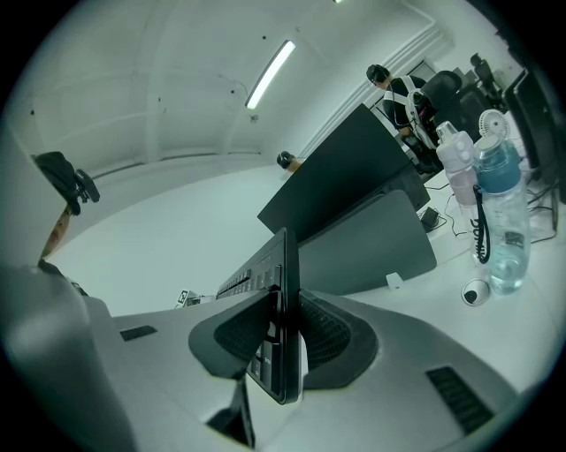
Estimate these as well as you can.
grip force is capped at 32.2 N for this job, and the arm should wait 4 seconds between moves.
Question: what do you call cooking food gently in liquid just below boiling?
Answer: simmering

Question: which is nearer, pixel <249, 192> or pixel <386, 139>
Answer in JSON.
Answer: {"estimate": "pixel <386, 139>"}

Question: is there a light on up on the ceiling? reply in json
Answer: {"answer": "yes"}

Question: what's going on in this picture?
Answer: a gripper is holding a black keyboard over a pale desk, with bottles and dark screens nearby and people in the background.

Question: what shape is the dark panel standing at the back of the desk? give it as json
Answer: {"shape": "rectangular"}

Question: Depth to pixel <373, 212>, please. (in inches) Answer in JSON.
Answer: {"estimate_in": 11.1}

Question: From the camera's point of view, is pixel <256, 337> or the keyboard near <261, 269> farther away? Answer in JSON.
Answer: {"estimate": "keyboard near <261, 269>"}

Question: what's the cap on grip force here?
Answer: the grip force is capped at 32.2 N.

